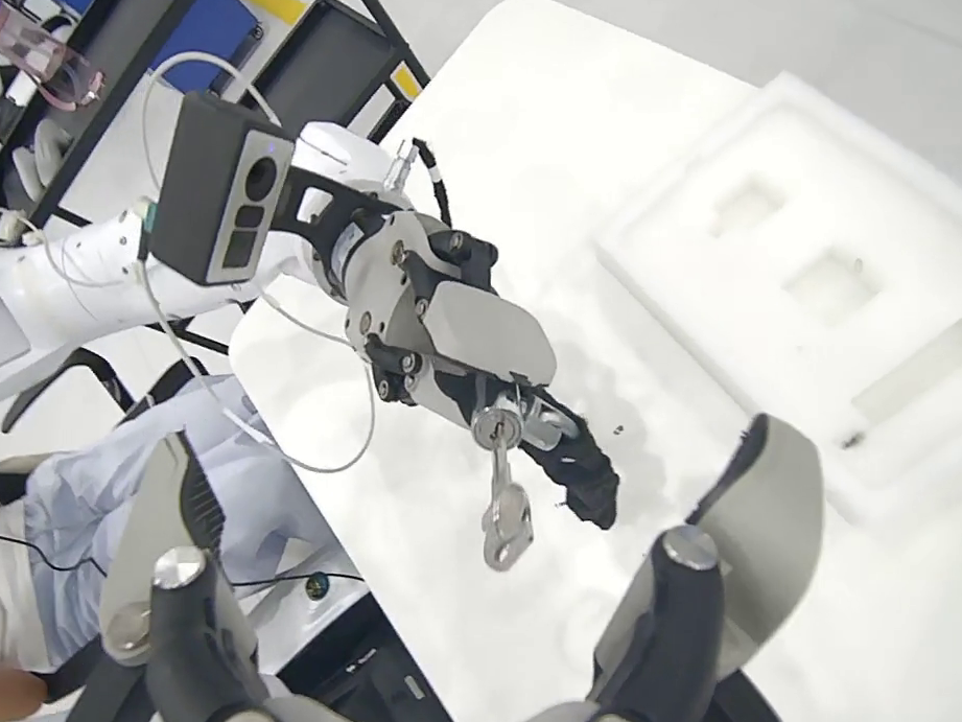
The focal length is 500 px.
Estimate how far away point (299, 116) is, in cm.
105.6
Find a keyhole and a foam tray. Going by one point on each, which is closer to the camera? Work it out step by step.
Keyhole: pixel (496, 419), depth ≈ 18.0 cm
Foam tray: pixel (842, 296), depth ≈ 35.5 cm
Comparison: 18.0 < 35.5
Closer: keyhole
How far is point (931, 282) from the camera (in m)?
0.329
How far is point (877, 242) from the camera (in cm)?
34.9
